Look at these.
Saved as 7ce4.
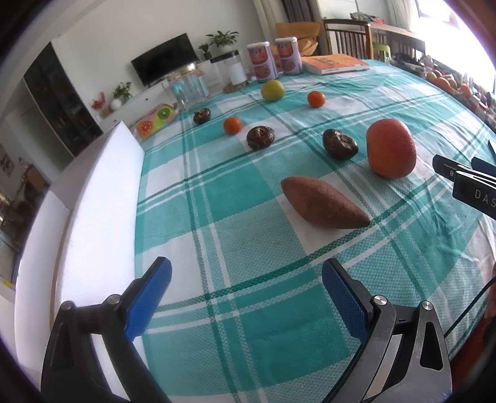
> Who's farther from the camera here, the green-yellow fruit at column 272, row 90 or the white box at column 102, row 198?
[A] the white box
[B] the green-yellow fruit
B
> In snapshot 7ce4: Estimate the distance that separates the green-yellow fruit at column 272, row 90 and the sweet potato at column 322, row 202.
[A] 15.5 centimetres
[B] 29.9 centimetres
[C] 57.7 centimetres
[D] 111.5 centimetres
B
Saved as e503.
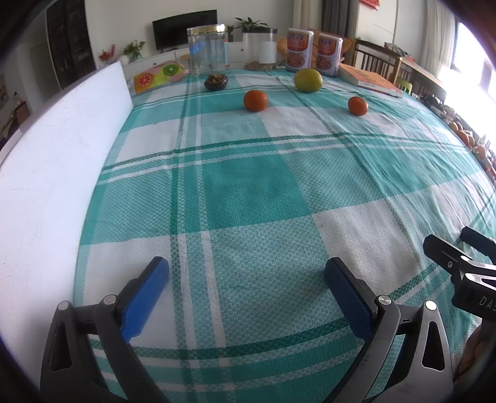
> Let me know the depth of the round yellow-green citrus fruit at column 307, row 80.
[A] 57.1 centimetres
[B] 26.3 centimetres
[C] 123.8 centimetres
B
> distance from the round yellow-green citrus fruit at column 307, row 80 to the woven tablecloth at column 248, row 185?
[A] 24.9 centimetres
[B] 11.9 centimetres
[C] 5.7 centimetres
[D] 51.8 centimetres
A
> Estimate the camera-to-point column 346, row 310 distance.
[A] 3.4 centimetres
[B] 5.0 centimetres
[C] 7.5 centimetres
C
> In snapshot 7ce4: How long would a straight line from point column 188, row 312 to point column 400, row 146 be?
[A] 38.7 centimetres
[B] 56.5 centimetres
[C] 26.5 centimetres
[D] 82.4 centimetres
C
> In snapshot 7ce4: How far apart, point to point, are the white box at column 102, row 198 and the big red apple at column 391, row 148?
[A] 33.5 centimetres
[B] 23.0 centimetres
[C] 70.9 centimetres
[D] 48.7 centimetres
A
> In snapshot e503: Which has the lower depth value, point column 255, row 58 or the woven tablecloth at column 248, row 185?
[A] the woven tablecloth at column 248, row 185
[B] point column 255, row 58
A
